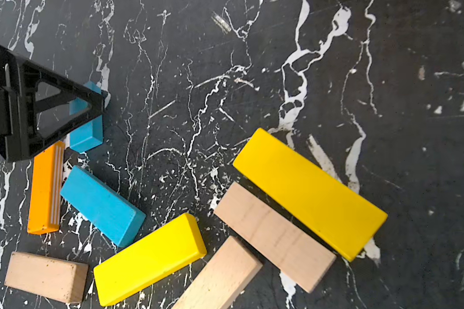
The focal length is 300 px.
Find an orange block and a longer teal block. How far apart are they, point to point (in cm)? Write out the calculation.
Orange block: pixel (46, 189), depth ≈ 28.9 cm
Longer teal block: pixel (102, 205), depth ≈ 25.0 cm
Gap in the image plane ≈ 6.8 cm
Depth gap = 28.9 - 25.0 = 3.9 cm
Straight-line distance = √(gap in the image plane² + depth gap²) = √(6.8² + 3.9²) = 7.8 cm
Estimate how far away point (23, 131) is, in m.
0.194
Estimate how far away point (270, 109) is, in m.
0.218
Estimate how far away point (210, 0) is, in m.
0.270
